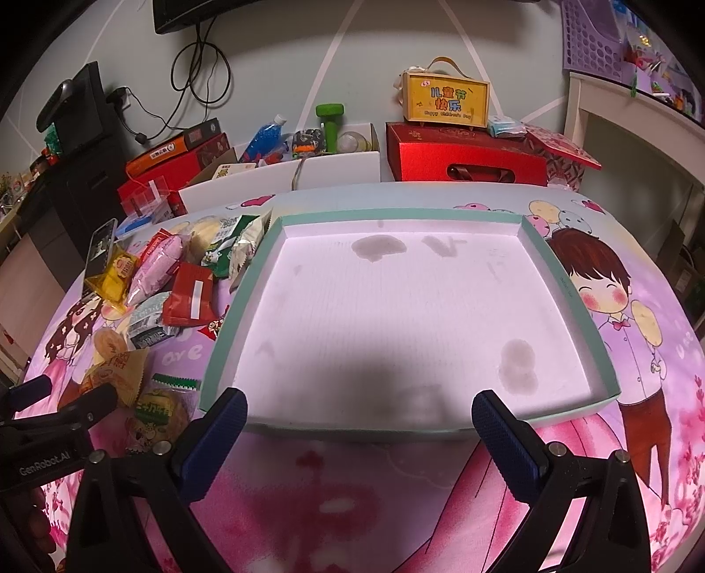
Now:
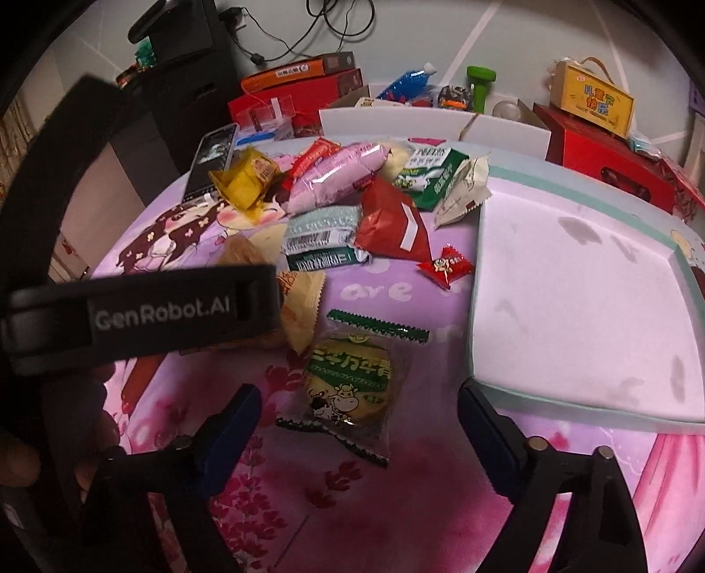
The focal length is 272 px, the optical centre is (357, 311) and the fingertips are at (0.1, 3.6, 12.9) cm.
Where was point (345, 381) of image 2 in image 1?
[149, 420]
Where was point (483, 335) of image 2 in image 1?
[241, 377]
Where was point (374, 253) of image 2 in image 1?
[178, 326]
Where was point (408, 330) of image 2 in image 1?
[193, 382]
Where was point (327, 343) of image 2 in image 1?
[143, 397]
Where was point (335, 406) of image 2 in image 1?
[145, 436]
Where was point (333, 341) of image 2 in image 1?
[146, 395]
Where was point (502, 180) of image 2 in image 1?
[293, 226]
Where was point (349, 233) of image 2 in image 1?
[159, 316]
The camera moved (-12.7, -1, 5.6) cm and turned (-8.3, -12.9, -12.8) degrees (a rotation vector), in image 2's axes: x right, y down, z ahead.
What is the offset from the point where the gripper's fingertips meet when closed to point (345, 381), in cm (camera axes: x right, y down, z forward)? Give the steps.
Match in image 1: (149, 420)
Lens distortion: too large to triangulate
Estimated depth ≈ 13.6 cm
Right of the camera = (x - centre x) · depth / focal length = (345 - 357) · 13.6 / 272 = -0.6 cm
Down from the camera = (y - centre y) · depth / focal length = (381 - 311) · 13.6 / 272 = 3.5 cm
Offset = (right, down, depth) - fingertips = (-0.6, 3.5, 13.6) - (0.1, 3.6, 12.9) = (-0.7, -0.1, 0.7) cm
Between the fingers? maybe
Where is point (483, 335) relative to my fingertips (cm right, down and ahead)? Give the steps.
Match in image 1: (241, 377)
Lens distortion: too large to triangulate
Estimated depth ≈ 15.5 cm
Right of the camera ≈ 7.8 cm
Down from the camera ≈ 1.5 cm
Offset = (right, down, depth) - fingertips = (7.8, 1.5, 15.5) - (0.1, 3.6, 12.9) = (7.7, -2.1, 2.6) cm
Between the fingers? no
